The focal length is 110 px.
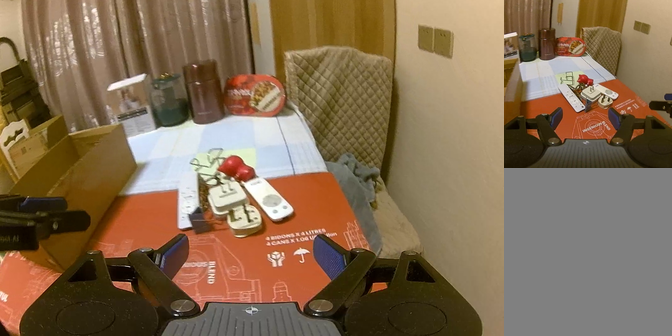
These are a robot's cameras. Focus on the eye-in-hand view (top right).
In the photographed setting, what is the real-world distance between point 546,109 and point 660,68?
0.87 metres

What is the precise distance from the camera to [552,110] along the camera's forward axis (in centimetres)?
34.9

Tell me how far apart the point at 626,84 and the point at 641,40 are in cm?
48.5

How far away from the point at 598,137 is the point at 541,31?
1.984ft

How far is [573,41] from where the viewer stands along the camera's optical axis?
26.70 inches

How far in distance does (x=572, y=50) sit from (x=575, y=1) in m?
0.41

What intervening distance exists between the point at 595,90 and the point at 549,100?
181 millimetres

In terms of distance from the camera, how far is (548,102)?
0.38 metres

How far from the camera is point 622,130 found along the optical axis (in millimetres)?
72

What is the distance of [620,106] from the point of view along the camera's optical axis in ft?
1.32

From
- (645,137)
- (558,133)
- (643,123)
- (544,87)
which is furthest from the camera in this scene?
(544,87)

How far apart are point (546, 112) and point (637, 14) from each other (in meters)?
1.04

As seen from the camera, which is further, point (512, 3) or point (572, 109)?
point (512, 3)

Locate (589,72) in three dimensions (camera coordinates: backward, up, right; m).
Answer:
(-0.579, 0.060, 0.006)

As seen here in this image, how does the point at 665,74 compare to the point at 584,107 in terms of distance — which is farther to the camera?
the point at 665,74

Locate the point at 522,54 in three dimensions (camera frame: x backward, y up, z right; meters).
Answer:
(-0.554, 0.181, -0.392)

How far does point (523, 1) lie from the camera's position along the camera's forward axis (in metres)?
0.91

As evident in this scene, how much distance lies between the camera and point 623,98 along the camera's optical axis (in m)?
0.44

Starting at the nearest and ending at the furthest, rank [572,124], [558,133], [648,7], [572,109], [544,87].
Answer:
[558,133], [572,124], [572,109], [544,87], [648,7]

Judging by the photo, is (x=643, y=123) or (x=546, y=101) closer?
(x=643, y=123)

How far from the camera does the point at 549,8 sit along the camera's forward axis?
3.761 ft

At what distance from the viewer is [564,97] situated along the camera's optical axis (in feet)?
1.33

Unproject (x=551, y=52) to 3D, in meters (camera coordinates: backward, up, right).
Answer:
(-0.634, 0.194, -0.228)
